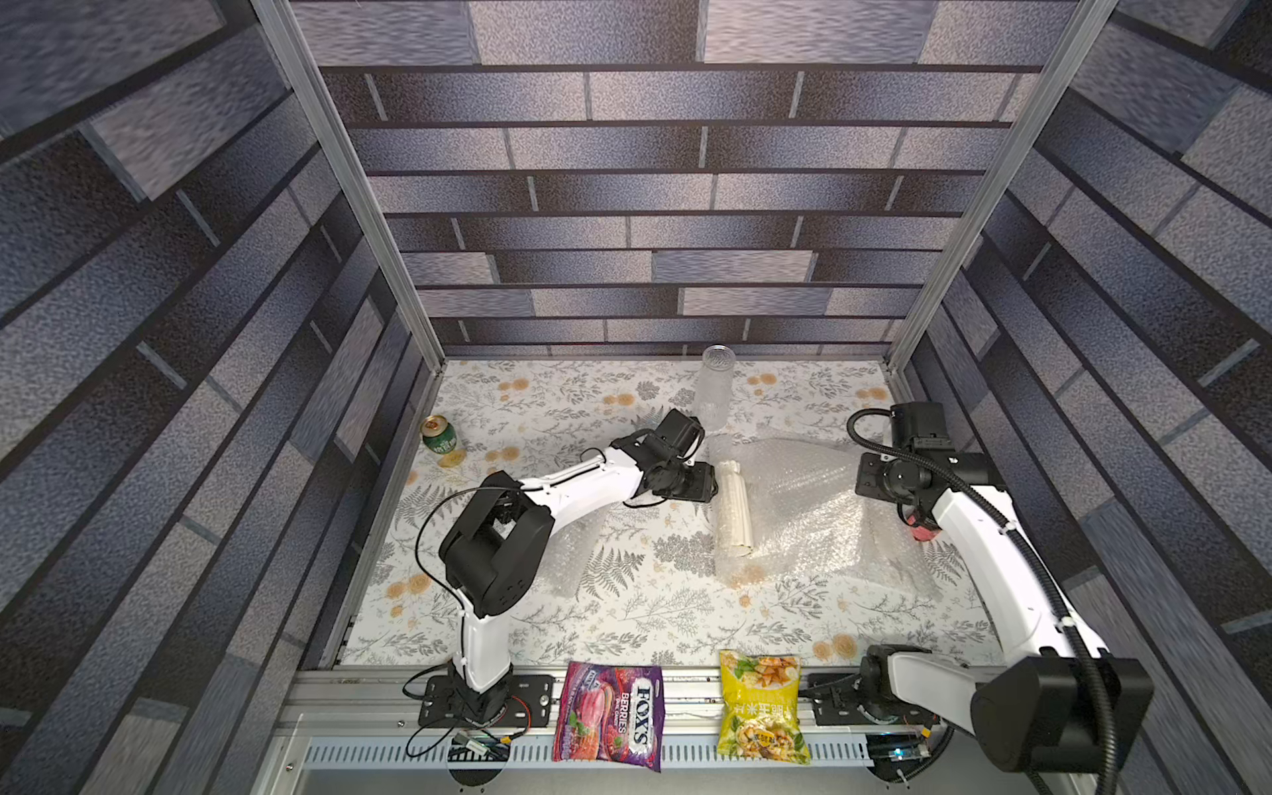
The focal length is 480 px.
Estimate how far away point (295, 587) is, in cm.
76.9
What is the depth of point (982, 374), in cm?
96.6
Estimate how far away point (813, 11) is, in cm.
73.6
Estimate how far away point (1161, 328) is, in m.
0.621
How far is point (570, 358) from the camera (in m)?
1.255
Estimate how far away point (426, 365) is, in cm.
124.5
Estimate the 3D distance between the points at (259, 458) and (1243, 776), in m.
1.291
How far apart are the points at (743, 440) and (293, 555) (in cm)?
85.5
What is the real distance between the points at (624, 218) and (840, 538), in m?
0.742
